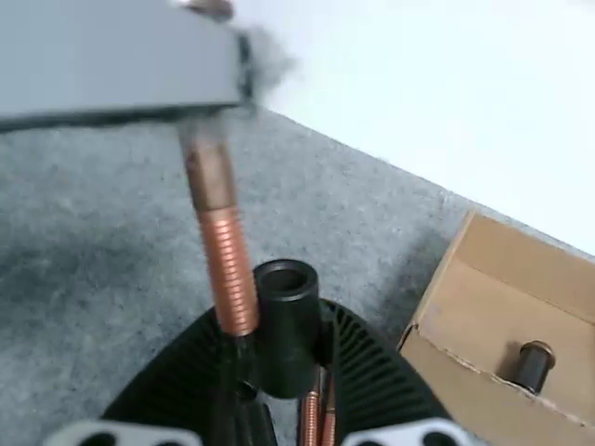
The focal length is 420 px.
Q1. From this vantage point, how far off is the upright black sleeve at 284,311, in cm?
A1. roughly 10.6 centimetres

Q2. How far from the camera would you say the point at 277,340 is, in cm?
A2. roughly 11.1 centimetres

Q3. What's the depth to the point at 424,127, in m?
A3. roughly 0.458 metres

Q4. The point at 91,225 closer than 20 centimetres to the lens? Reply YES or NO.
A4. NO

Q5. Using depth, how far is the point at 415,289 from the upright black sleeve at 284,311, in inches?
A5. roughly 9.3 inches

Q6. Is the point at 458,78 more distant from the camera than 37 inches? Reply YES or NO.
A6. NO

